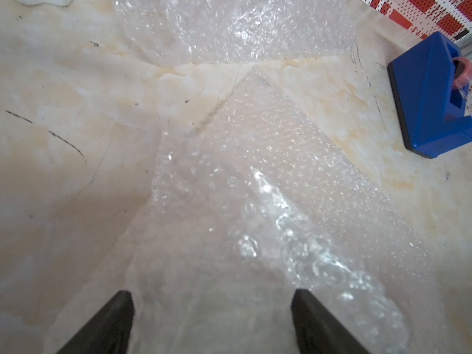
* **gripper approach distance the bubble wrap located at 196,25 (mm):** 107
* **lateral gap from the jaws to the bubble wrap located at 196,25 (mm):** left: 9
* **hand-cam up/down offset from the gripper axis to the bubble wrap located at 196,25 (mm):** up: 108
